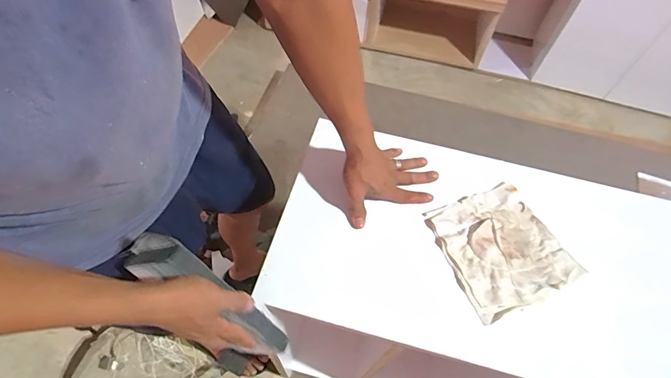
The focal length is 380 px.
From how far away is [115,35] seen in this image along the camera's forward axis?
22.7 centimetres

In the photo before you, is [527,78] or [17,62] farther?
[527,78]

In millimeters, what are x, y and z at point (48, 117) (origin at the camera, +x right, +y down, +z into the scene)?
(-161, -40, 214)

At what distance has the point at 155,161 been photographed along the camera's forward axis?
394mm

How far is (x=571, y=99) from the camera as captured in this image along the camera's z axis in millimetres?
1872

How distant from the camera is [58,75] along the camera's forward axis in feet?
0.689

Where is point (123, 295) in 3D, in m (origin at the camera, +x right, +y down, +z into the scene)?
(-0.186, 0.093, 0.337)

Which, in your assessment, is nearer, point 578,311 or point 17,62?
point 17,62

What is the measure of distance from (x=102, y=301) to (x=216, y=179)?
290 mm

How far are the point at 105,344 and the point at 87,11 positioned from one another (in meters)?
1.257

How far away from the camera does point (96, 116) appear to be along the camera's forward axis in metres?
0.246

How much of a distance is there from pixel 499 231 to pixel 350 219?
8.53 inches

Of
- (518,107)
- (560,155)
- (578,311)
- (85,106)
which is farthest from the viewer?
(518,107)

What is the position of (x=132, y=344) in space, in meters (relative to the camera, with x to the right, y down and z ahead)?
(-0.622, 0.477, 1.175)

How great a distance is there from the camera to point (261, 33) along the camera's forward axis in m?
2.036

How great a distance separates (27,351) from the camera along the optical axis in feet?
3.778

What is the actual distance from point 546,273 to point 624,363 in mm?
600

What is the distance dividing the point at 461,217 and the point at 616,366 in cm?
68.8

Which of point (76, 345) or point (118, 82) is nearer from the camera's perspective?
point (118, 82)

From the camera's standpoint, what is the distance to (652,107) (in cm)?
170.5

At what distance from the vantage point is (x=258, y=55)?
200.9 centimetres

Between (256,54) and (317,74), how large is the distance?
68.85 inches

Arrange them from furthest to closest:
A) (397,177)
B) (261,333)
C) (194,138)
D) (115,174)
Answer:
(397,177)
(194,138)
(261,333)
(115,174)
